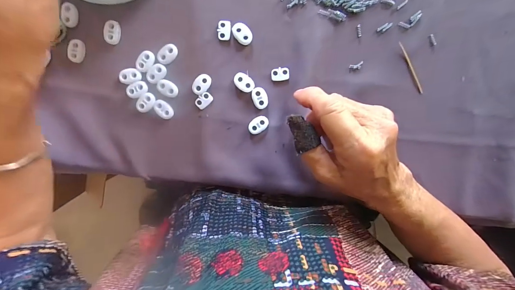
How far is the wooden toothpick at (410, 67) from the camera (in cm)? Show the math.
Edge pixels: (400, 42), (421, 93)
Physical span ~ 5.9 cm
Apparent span = sqrt((421 - 400)**2 + (93 - 42)**2) = 55 px
Focal length ~ 240 px
Depth = focal length * physical span / apparent span = 240 * 5.9 / 55 = 25.7 cm
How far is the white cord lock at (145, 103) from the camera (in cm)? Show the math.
Edge pixels: (145, 92), (145, 112)
Physical span ~ 2.1 cm
Apparent span = 112 - 92 = 20 px
Depth = focal length * physical span / apparent span = 240 * 2.1 / 20 = 25.2 cm
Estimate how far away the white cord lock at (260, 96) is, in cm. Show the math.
Edge pixels: (259, 87), (259, 109)
Physical span ~ 2.4 cm
Apparent span = 109 - 87 = 22 px
Depth = focal length * physical span / apparent span = 240 * 2.4 / 22 = 26.2 cm
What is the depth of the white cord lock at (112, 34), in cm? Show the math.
Edge pixels: (112, 20), (112, 44)
Physical span ~ 2.5 cm
Apparent span = 44 - 20 = 24 px
Depth = focal length * physical span / apparent span = 240 * 2.5 / 24 = 25.0 cm
